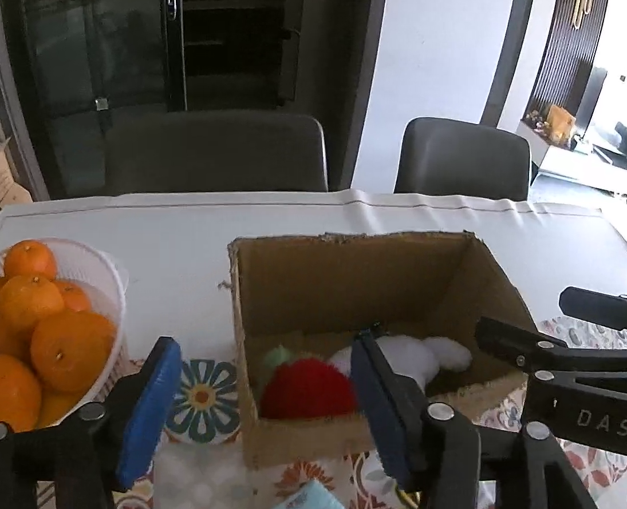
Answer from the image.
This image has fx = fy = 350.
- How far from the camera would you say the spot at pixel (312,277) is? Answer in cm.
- 31.3 cm
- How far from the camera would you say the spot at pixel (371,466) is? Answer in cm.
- 29.5 cm
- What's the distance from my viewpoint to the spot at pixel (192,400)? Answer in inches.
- 12.5 in
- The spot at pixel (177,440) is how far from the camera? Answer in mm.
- 285 mm
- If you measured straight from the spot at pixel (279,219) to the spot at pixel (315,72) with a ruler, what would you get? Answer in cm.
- 117.4 cm
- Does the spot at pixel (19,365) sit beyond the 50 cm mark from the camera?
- no
